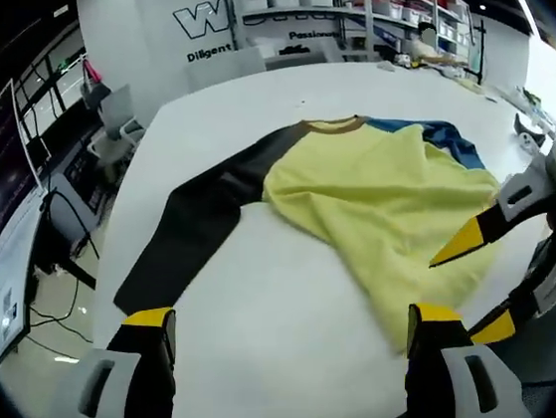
- I need the actual distance from the white counter seen at (257, 305) to pixel (219, 129), not the on-screen one. In cm, please.
- 40.3 cm
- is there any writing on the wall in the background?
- yes, there's dark lettering on the wall.
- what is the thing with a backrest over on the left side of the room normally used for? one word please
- sitting
- Roughly how far is pixel (387, 217) from pixel (405, 175) in the actual scene? In cm, please.
- 9.1 cm
- Which sits further from the lens, the white counter seen at (257, 305) or pixel (143, 154)?
- Pixel (143, 154)
- If you measured straight from pixel (272, 106) to pixel (159, 232) with a ruler, what would you get? In cm, please.
- 41.4 cm
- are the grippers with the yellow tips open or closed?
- they look open, with gaps between the yellow tips.
